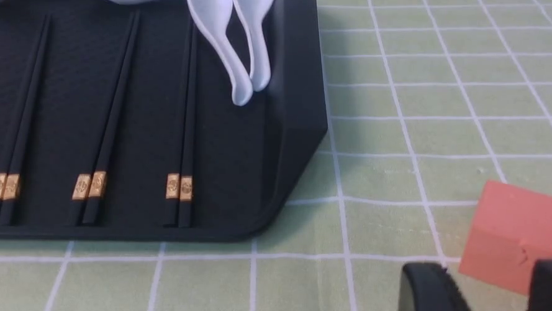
In camera coordinates, the orange cube near (512,233) has a depth of twenty-seven centimetres.
Between the spot at pixel (542,16) and the spot at pixel (330,181), the one that lies farther from the camera is the spot at pixel (542,16).
Subtracting the depth of the spot at pixel (162,275) from that of the spot at pixel (386,115) gives ten centimetres.
The distance from the camera to the spot at pixel (384,175) comes out to thirty-five centimetres.
